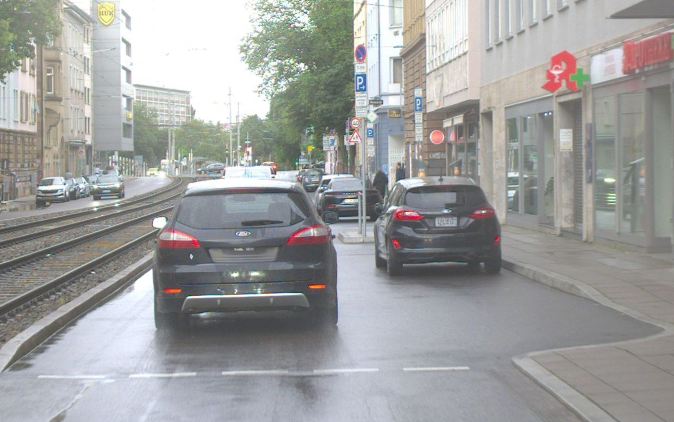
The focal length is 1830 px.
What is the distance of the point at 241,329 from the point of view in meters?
16.9

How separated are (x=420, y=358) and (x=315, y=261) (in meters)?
2.37

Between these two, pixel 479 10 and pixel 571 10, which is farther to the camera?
pixel 479 10

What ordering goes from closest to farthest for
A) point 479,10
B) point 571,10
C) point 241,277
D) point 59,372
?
point 59,372
point 241,277
point 571,10
point 479,10

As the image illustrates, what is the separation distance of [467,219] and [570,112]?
50.9ft

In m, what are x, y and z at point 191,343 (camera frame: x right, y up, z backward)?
(-1.33, -1.20, -16.64)

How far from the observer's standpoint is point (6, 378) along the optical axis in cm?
1340

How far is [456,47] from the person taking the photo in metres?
60.0

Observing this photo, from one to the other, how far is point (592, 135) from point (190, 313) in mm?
21658

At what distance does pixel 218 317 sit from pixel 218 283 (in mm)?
316

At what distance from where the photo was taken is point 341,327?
56.3ft

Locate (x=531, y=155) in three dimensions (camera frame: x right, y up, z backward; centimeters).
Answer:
(490, 138, -4619)

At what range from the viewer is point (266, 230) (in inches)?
659

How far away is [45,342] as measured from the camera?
52.8 feet

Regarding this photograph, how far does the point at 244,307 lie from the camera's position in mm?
17377

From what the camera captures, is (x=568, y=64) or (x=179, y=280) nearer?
(x=179, y=280)

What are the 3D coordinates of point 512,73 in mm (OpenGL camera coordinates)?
(4599, 3567, -47941)

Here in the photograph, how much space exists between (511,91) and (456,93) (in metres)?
11.4

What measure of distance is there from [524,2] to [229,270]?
98.6 ft

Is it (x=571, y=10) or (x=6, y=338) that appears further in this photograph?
(x=571, y=10)

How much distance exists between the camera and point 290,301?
16.7 metres

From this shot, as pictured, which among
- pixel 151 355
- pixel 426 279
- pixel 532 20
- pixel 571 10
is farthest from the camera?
pixel 532 20

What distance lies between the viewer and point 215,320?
16587mm
